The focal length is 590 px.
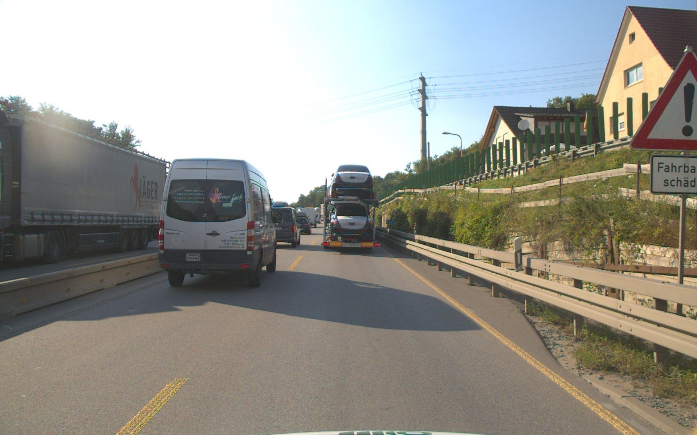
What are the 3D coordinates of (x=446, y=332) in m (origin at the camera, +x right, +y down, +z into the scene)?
(1.27, 1.56, 8.05)

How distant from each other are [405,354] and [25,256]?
1357 centimetres

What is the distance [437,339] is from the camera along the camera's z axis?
24.7 ft

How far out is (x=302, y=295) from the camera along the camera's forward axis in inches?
456

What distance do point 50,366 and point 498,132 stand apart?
5788 cm

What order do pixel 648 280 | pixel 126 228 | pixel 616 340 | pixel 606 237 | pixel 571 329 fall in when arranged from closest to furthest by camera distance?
pixel 616 340 → pixel 571 329 → pixel 648 280 → pixel 606 237 → pixel 126 228

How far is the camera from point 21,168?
51.9ft

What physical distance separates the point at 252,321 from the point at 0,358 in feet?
10.8

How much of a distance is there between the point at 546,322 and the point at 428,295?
10.4 ft

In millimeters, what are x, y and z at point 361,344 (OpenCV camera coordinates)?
(90, 1533, 7240)

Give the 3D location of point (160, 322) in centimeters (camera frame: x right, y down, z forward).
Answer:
(-282, 151, 853)

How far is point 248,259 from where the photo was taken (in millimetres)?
11217

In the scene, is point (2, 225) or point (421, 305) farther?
point (2, 225)

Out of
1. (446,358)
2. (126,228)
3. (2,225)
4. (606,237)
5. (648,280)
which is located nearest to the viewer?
(446,358)

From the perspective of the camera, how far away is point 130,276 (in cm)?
1353

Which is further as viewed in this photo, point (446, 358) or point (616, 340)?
point (616, 340)

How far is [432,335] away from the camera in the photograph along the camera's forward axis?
307 inches

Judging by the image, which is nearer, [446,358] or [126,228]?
[446,358]

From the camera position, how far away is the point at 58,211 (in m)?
17.9

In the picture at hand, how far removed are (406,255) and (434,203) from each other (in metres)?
2.77

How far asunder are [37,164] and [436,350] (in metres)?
14.3

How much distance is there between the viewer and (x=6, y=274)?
14.8 metres

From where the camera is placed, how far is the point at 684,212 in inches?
345
